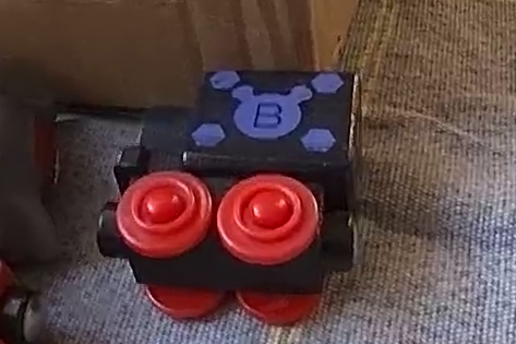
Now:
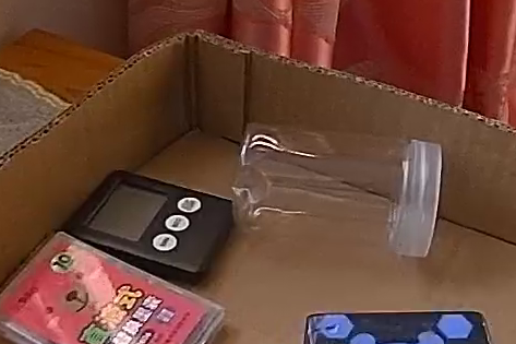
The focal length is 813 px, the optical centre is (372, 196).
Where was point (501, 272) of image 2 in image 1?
out of view
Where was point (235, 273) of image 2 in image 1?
out of view
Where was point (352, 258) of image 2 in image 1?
out of view
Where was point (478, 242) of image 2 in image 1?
out of view
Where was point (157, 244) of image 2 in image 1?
out of view
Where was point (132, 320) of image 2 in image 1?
out of view
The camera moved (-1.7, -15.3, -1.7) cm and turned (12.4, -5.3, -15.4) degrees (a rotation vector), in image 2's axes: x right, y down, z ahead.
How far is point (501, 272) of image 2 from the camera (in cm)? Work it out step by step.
Match in image 1: out of view, so can't triangulate
Depth by eye ≈ 38.3 cm
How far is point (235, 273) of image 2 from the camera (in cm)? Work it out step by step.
Match in image 1: out of view, so can't triangulate
Depth by eye ≈ 36.1 cm
